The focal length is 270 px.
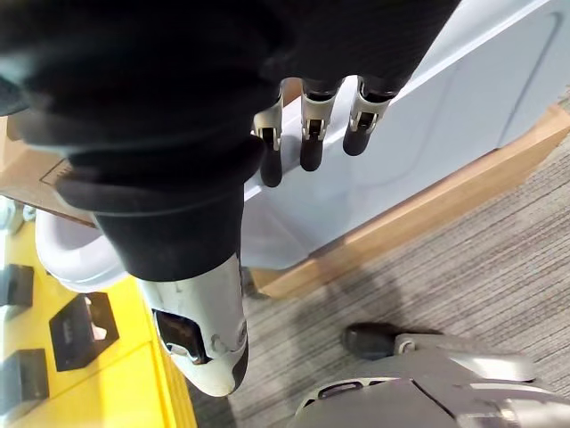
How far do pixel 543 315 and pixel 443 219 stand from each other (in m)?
0.23

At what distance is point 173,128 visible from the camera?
4.8 cm

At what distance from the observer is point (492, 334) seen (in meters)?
0.49

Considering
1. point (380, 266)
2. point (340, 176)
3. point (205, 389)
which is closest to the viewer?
point (205, 389)

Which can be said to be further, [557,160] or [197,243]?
[557,160]

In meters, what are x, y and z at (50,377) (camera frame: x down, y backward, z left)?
(0.315, -0.542, 0.464)

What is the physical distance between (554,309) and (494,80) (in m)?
0.48

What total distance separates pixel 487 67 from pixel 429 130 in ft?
0.20

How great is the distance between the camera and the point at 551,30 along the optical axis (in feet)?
0.58

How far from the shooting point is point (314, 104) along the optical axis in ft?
0.40

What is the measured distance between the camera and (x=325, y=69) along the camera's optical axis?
2.60 inches

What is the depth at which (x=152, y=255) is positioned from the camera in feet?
0.21

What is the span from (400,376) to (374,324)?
358mm

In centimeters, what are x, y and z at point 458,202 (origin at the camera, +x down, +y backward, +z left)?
(-3.6, -49.7, -32.8)

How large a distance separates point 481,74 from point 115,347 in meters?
0.65

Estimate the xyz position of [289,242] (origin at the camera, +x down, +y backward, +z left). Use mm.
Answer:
(25, -345, -14)

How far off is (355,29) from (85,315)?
0.61m

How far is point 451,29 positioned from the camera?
14.1 centimetres

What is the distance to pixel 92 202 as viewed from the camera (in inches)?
2.13

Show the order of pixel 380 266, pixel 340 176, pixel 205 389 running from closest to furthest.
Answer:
pixel 205 389
pixel 340 176
pixel 380 266

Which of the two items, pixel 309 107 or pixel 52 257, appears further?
pixel 52 257

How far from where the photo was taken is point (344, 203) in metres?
0.31

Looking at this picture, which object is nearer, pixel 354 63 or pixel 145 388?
pixel 354 63
